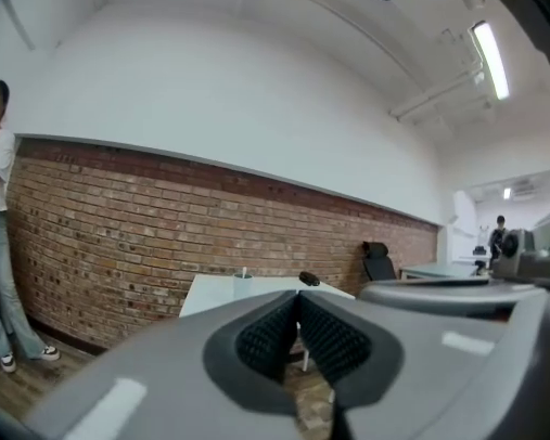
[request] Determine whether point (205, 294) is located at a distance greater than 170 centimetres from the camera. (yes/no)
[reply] No.
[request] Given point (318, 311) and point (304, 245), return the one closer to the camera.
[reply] Point (318, 311).
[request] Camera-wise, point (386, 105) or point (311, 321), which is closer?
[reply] Point (311, 321).
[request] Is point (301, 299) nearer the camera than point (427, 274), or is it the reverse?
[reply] Point (301, 299).
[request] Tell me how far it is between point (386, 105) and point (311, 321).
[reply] 261.1 centimetres.
